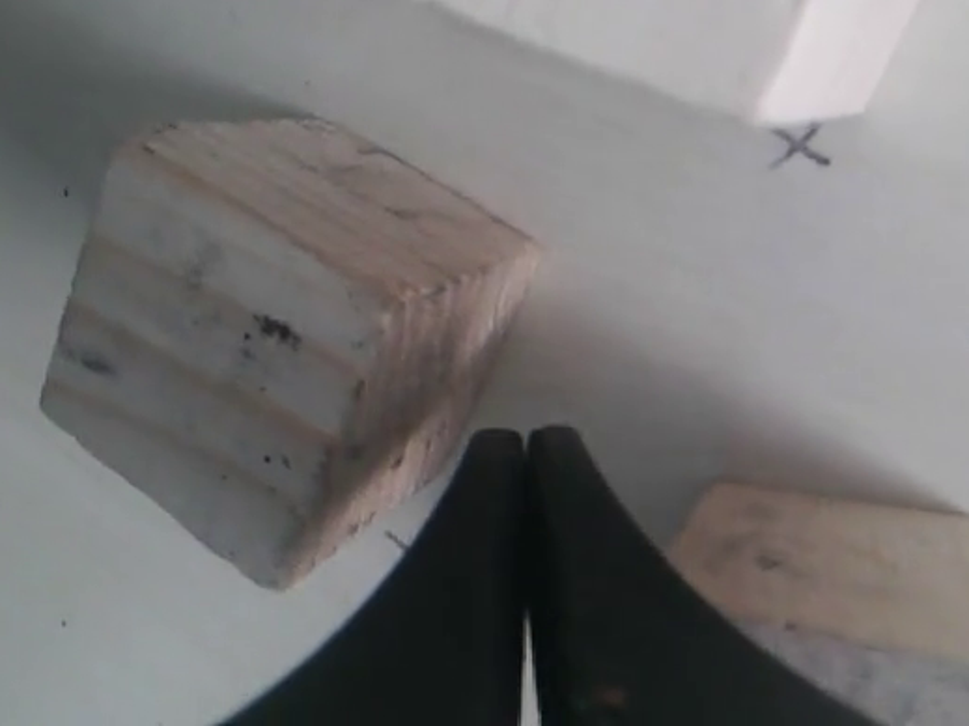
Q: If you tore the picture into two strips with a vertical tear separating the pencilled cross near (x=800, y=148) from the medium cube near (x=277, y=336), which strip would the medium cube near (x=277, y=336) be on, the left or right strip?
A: left
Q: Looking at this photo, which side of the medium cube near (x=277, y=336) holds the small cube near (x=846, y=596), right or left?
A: right
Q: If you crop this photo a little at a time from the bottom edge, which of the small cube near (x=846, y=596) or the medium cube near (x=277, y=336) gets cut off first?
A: the small cube
